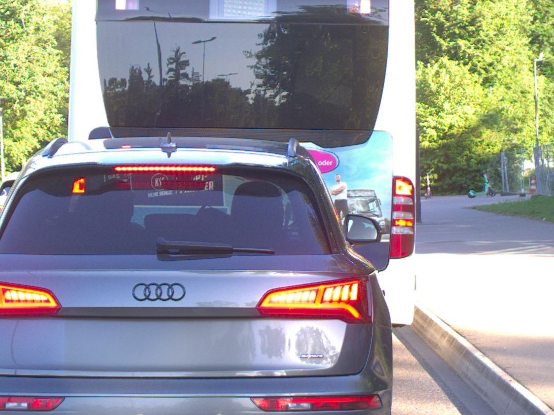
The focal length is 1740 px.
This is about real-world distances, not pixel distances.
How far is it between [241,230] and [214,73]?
231 inches

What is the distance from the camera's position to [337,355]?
666 cm

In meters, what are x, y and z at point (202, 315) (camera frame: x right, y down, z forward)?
(-0.28, 0.41, 6.60)

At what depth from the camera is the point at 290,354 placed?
6595 mm

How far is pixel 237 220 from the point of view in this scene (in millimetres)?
6777

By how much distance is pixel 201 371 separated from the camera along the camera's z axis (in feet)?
21.5

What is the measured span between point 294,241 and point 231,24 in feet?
17.1

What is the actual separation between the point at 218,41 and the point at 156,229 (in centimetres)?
580

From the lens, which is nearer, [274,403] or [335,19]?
[274,403]

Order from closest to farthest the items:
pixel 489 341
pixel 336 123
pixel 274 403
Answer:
pixel 274 403, pixel 336 123, pixel 489 341

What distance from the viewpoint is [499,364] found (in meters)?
12.1

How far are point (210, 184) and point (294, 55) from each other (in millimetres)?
5424

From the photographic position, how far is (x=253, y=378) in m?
6.60

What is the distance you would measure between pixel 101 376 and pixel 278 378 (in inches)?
26.2

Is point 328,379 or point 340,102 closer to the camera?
point 328,379

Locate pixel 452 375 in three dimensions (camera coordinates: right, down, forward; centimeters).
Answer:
(128, 122, 1270)

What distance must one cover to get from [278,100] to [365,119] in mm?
634

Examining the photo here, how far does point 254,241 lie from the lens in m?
6.67

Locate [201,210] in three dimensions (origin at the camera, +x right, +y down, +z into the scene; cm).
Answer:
(-29, 1, 660)

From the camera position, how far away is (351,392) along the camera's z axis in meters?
6.61

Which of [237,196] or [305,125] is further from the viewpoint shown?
[305,125]

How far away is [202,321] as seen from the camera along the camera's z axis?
21.5 ft

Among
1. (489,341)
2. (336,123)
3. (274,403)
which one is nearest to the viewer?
(274,403)
